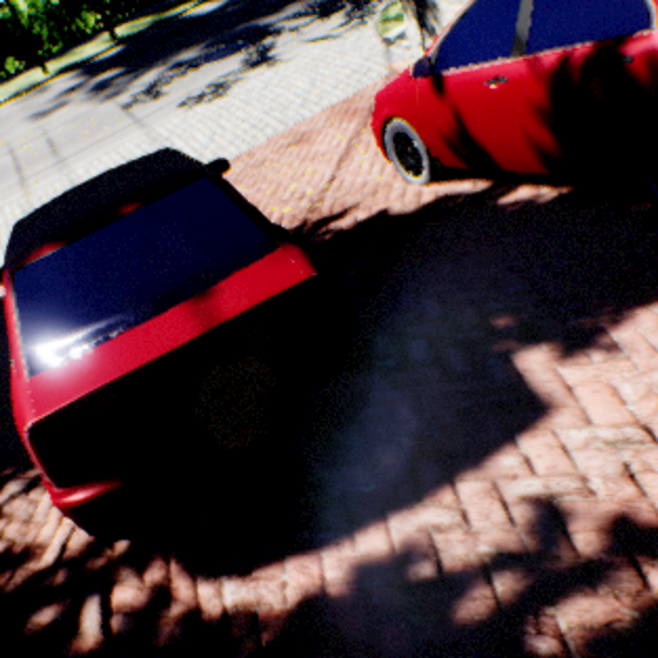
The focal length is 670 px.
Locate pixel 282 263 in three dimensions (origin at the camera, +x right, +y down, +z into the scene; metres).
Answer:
(-0.24, -0.31, 3.46)

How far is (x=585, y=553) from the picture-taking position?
2773 mm

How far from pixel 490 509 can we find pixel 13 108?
20652 mm

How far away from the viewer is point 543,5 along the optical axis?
489 cm

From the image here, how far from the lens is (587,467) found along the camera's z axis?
3151 millimetres

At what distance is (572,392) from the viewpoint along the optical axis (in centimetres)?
360

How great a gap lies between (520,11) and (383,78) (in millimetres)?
7398

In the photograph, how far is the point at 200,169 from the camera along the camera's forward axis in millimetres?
4162

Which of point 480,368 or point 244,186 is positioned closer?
point 480,368

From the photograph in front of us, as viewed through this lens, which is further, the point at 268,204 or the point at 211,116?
the point at 211,116

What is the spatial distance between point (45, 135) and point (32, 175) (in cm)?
260

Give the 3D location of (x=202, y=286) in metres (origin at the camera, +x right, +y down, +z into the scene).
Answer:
(-0.65, -0.20, 3.46)

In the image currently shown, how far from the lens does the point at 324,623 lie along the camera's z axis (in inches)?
114

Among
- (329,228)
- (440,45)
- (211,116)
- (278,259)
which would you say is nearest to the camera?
(278,259)

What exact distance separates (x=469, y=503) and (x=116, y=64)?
19.7 metres

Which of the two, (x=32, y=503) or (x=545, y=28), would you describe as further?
(x=545, y=28)

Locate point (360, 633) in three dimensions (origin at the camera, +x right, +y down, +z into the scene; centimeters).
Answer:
(14, 133, 279)

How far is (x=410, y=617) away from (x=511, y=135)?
3901 mm

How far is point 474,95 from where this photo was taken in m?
5.59

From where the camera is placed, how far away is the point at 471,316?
4.51 meters

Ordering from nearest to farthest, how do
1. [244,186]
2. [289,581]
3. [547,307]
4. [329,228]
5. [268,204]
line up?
1. [289,581]
2. [547,307]
3. [329,228]
4. [268,204]
5. [244,186]

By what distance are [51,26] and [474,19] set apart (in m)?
22.6

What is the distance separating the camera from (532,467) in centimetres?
326
